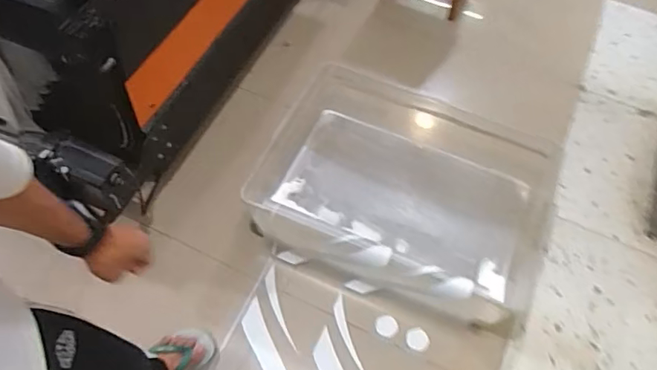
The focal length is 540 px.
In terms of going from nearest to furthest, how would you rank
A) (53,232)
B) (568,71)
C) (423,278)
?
(53,232), (423,278), (568,71)

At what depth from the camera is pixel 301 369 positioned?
139.8 centimetres

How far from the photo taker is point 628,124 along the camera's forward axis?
1940 millimetres

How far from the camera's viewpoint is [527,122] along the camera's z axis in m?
1.93

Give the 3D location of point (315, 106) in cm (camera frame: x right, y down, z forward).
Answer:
(-4.3, -26.1, 178.3)

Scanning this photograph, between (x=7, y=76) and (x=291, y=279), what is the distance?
2.760 ft

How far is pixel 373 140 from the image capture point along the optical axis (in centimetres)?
179.5

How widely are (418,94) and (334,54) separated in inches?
20.33

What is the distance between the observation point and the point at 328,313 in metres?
1.44

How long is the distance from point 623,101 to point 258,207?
4.803 ft

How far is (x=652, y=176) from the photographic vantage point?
1.83 metres

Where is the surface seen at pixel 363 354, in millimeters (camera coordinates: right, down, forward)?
(91, 448, 1411)

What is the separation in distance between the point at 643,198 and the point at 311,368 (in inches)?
48.16

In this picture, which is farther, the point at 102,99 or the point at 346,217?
the point at 346,217

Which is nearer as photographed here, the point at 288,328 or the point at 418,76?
the point at 288,328

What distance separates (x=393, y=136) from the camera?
1.80m

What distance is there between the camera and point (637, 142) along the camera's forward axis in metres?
1.90

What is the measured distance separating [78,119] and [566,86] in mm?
1680

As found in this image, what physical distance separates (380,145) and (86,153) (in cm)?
91.3

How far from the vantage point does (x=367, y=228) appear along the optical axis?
1.64m

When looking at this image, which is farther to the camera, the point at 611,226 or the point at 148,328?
the point at 611,226

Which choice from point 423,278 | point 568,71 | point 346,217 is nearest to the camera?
point 423,278

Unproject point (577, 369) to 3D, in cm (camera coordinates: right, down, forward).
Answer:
(66.1, 49.0, 141.8)
